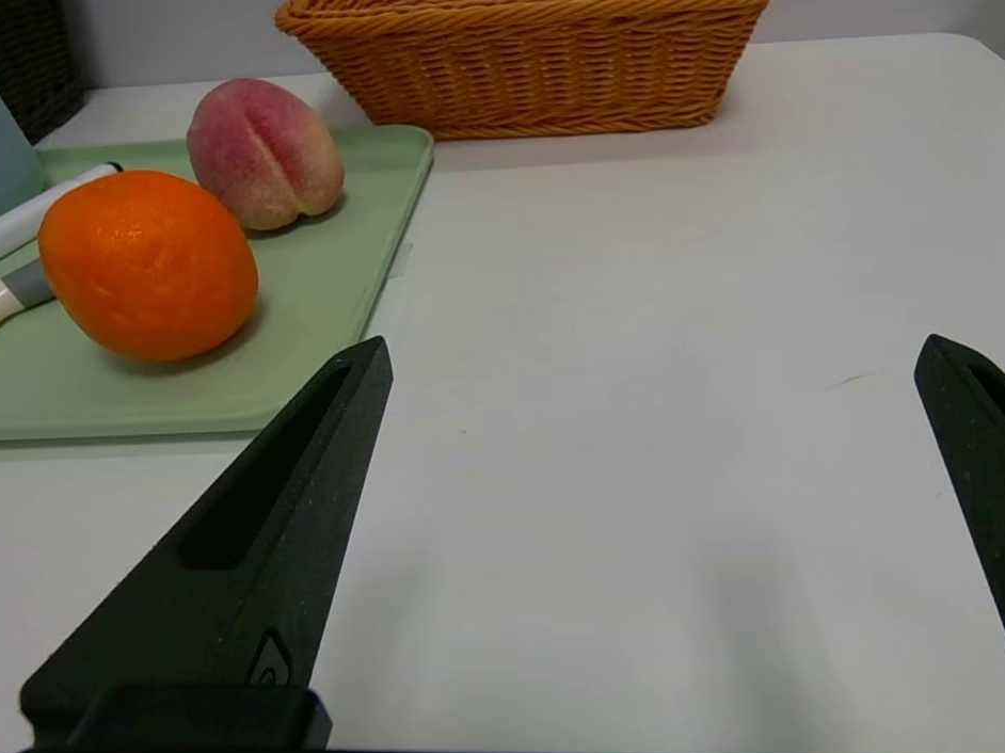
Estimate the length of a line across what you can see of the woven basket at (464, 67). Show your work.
True size: about 23.9 cm
Edges: (328, 69), (732, 69)
Apparent size = 732 - 328 = 404 px
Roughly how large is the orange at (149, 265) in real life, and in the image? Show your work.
True size: about 7.4 cm
Edges: (114, 174), (186, 358)
Apparent size = sqrt((186 - 114)^2 + (358 - 174)^2) = 198 px
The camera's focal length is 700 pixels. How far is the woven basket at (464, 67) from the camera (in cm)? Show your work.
Depth = focal length * true size / apparent size = 700 * 23.9 / 404 = 41.4 cm
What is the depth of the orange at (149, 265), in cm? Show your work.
Depth = focal length * true size / apparent size = 700 * 7.4 / 198 = 26.2 cm
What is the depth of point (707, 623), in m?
0.191
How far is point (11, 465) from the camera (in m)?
0.256
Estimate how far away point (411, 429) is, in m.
0.257
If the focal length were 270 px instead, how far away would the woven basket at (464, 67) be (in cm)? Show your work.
Depth = focal length * true size / apparent size = 270 * 23.9 / 404 = 16.0 cm
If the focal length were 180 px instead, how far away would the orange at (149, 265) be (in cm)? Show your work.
Depth = focal length * true size / apparent size = 180 * 7.4 / 198 = 6.7 cm
